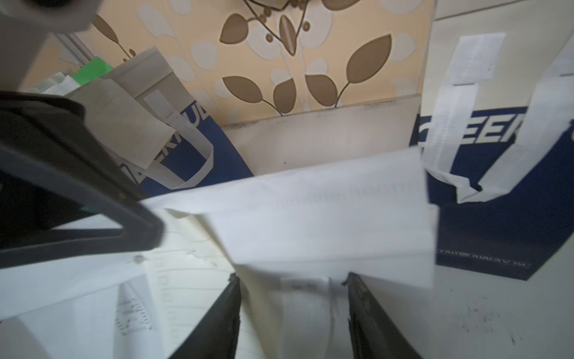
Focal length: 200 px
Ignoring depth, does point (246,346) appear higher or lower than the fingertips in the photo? lower
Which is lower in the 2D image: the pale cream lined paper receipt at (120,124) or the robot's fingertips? the robot's fingertips
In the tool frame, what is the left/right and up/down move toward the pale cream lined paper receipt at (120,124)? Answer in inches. left: 9 / up: 1
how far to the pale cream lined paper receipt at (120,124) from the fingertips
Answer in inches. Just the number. 12
